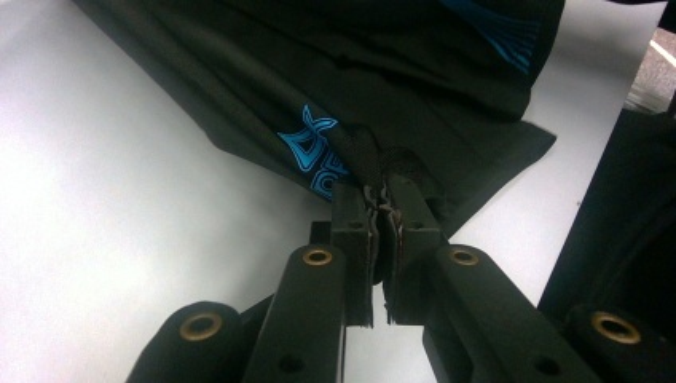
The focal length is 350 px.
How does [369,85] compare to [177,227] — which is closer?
[177,227]

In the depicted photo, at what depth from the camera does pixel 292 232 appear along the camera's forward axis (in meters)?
0.179

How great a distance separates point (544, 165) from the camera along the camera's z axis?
0.209 metres

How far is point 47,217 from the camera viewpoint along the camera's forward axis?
176 millimetres

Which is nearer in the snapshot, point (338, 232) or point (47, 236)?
point (338, 232)

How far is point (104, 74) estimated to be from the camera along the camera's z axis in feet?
0.718

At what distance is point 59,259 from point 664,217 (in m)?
0.339

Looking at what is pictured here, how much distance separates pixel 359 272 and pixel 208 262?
11.5 centimetres

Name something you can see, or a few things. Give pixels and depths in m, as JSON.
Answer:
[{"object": "blue logo", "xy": [314, 150], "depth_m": 0.124}]

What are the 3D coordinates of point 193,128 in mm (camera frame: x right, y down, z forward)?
(-85, -37, 204)

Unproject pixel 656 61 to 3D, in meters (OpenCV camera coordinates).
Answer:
(1.047, -0.429, 1.134)

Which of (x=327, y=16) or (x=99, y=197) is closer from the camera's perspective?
(x=99, y=197)

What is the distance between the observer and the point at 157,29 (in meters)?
0.131

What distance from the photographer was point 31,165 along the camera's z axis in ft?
0.621

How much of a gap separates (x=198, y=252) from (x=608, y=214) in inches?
9.66

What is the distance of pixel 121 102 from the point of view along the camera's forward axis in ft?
0.688

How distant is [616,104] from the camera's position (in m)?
0.234

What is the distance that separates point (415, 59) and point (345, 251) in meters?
0.173
